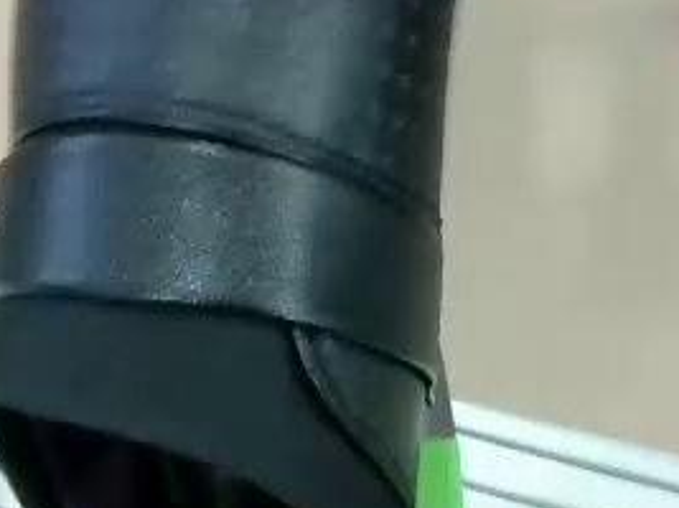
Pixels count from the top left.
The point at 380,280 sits 11.7 centimetres from the camera.
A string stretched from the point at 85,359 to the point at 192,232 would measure 2.0 centimetres.
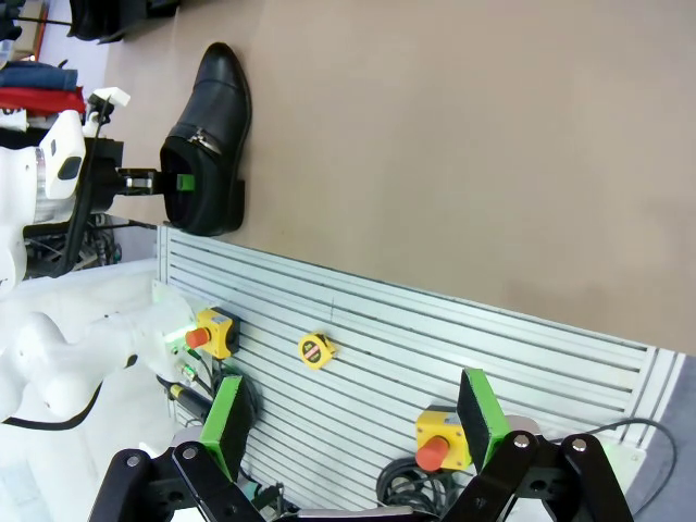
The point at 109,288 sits 171.0 centimetres from the camera.
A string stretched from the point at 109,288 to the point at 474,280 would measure 187.1 centimetres.
